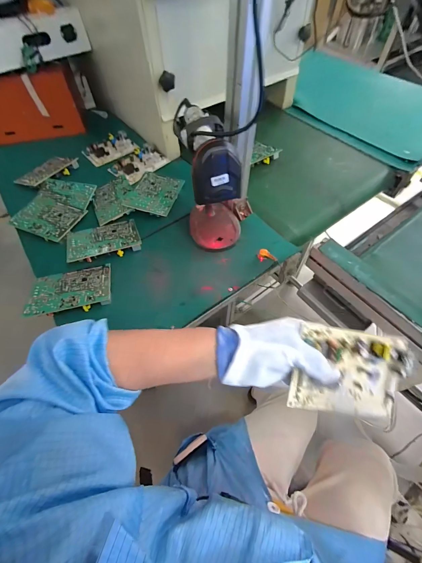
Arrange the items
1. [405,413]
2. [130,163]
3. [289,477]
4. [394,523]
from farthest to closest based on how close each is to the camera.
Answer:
[405,413] → [394,523] → [130,163] → [289,477]

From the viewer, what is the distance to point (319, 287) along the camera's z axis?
0.602 m

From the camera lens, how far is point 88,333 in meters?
0.277

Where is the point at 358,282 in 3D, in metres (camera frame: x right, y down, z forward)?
(0.261, 0.001, 0.456)

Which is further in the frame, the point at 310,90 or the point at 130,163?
the point at 310,90

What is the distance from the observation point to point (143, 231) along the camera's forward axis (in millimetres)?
538

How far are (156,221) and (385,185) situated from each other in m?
0.589

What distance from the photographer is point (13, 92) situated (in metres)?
0.715

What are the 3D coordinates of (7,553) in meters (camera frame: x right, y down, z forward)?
(-0.110, 0.147, 0.139)

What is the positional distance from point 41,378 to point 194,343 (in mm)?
153

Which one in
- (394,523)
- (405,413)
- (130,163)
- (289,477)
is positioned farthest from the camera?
(405,413)

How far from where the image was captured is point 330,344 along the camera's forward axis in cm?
29.2

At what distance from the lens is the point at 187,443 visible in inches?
21.15

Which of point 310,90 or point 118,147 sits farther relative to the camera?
point 310,90

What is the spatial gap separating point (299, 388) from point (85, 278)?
1.309 ft

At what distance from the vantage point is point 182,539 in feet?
0.646

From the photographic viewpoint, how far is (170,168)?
0.662m

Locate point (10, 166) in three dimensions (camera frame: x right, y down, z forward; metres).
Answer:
(-0.509, -0.292, 0.654)

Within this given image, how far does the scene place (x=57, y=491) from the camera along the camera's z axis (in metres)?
0.169

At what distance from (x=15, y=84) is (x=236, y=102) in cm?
69.4

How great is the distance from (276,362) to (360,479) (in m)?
0.456

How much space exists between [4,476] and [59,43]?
36.47 inches

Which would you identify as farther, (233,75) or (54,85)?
(54,85)
